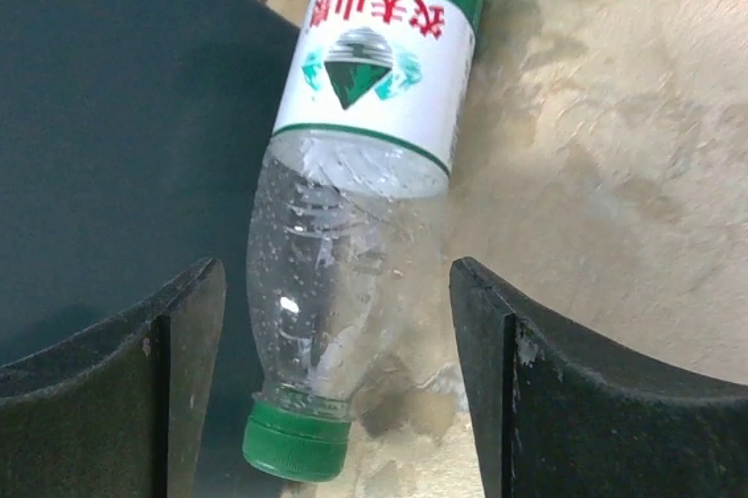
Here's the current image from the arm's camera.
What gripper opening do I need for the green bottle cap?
1.9 cm
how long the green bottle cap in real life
3.0 cm
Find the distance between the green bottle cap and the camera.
16.3 cm
